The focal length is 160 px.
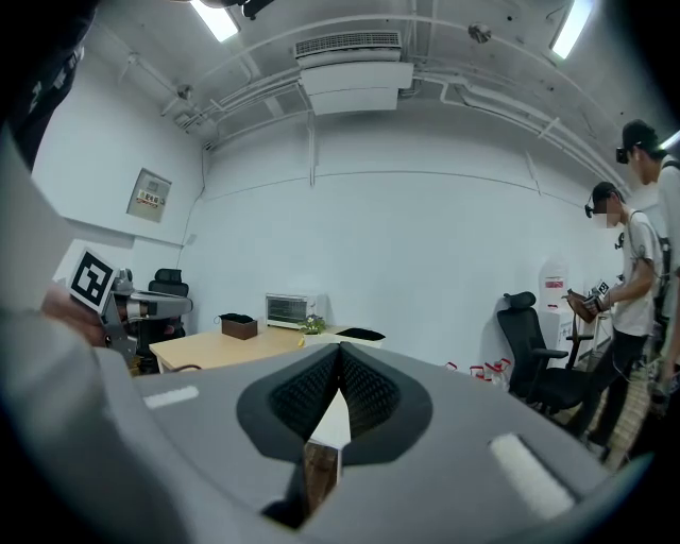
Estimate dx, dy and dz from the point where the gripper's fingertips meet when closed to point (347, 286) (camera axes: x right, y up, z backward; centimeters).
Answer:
(6.3, -9.9, -118.1)

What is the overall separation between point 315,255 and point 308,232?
0.22m

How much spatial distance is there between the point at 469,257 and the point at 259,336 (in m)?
1.65

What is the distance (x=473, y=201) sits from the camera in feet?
3.74

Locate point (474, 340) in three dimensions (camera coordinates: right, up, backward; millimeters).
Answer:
(1113, -610, -1048)

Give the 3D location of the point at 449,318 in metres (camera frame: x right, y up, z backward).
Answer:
(0.870, -0.405, -1.112)

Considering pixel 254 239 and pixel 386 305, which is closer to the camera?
pixel 386 305

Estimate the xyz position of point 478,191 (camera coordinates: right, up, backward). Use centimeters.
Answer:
(126.8, 69.9, -113.3)

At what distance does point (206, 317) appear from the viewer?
1558 millimetres

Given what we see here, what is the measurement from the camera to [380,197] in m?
1.30

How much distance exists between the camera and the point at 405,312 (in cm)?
118.5

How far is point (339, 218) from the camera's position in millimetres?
1349

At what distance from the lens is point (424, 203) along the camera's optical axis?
4.021 feet

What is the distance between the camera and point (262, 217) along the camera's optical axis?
1495mm

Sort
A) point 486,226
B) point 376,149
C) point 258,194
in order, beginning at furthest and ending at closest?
point 258,194, point 376,149, point 486,226

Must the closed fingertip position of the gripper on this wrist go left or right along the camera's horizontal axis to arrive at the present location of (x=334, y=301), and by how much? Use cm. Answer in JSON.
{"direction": "left", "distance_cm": 4.9}

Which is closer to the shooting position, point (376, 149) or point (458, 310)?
point (458, 310)

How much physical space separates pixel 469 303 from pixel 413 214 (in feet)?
2.84

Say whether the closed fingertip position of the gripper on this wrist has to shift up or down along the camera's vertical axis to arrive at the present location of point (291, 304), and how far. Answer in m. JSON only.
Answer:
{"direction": "down", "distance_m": 0.204}

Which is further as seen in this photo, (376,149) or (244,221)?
(244,221)

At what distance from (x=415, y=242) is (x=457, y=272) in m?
0.42

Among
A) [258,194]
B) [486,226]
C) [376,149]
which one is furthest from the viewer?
[258,194]

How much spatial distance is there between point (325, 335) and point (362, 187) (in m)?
1.22

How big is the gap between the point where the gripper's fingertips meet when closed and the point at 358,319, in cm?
120.7

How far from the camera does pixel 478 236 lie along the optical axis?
3.649 feet

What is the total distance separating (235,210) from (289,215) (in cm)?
73.8

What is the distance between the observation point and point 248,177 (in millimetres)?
1586
